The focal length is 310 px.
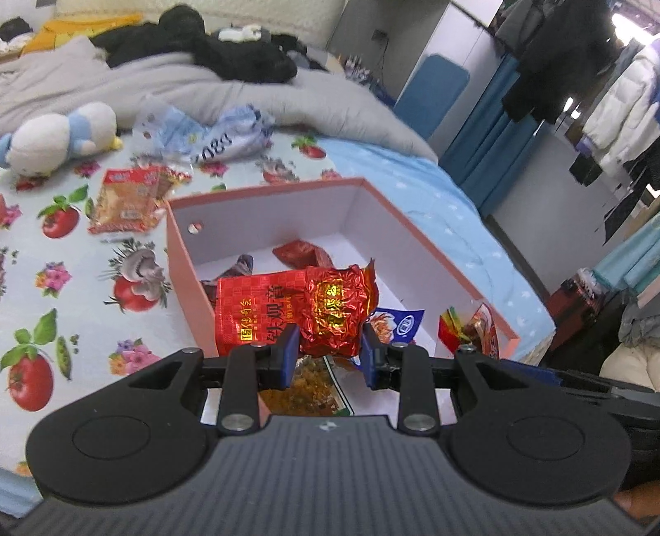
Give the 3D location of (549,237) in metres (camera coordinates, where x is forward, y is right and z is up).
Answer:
(1.810, 1.585, 0.151)

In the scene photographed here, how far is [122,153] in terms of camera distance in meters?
0.48

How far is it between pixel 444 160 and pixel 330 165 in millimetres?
2029

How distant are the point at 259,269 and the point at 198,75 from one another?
1.924 ft

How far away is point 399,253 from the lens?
45.7 centimetres

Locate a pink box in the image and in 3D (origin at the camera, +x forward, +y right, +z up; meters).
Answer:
(264, 189), at (0.380, -0.083, 0.087)

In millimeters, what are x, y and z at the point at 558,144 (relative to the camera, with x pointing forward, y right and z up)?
(1603, 1599, 800)

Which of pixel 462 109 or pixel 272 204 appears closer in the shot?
pixel 272 204

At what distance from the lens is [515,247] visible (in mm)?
2079

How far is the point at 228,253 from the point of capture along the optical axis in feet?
1.38

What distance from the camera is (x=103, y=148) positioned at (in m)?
0.44

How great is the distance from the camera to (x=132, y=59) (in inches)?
23.57

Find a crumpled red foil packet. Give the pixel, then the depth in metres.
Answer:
(338, 313), 0.156 metres

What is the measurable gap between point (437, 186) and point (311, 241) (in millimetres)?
536

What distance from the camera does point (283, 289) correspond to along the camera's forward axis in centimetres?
16.9

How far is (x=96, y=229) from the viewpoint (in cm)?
35.4

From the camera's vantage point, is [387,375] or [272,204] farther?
[272,204]

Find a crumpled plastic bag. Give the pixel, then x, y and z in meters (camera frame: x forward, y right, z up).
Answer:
[214,132], at (0.518, -0.216, 0.238)

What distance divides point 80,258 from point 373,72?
2.15 metres

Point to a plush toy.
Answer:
(57, 140)

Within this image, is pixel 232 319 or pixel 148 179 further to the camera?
pixel 148 179

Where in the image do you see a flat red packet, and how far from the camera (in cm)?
(251, 313), 16.3 cm
